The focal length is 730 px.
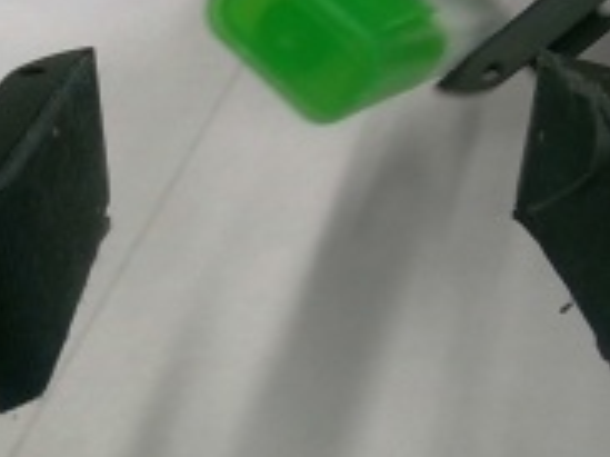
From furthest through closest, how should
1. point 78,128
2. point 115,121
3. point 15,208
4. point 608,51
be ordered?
point 608,51, point 115,121, point 78,128, point 15,208

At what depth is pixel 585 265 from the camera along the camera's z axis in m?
0.103

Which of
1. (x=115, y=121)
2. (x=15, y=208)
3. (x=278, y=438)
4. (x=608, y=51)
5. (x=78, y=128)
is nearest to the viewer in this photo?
(x=15, y=208)

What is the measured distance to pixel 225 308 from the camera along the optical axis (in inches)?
7.24

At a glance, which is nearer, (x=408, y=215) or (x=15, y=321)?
(x=15, y=321)

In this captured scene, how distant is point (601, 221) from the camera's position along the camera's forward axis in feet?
0.321

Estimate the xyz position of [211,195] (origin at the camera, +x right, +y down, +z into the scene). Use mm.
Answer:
(-26, -9, 197)

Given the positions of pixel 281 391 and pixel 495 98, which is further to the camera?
pixel 495 98

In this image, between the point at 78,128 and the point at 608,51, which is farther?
the point at 608,51

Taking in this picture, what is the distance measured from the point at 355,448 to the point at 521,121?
0.396ft

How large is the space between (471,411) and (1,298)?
0.448 feet

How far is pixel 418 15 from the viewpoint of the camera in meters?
0.111

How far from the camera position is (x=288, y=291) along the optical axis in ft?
0.623

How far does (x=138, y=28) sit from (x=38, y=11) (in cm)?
3.0

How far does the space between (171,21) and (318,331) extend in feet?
0.351

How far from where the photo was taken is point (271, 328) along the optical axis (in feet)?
0.605

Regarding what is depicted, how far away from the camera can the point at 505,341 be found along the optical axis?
19.8cm

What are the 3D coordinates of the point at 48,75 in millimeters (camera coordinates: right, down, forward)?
(-35, -21, 97)

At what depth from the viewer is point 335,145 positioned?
214 mm

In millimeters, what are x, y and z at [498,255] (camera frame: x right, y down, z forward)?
(55, 7, 211)

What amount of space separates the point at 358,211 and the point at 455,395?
55mm

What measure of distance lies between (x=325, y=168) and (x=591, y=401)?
0.094 m

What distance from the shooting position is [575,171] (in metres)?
0.103
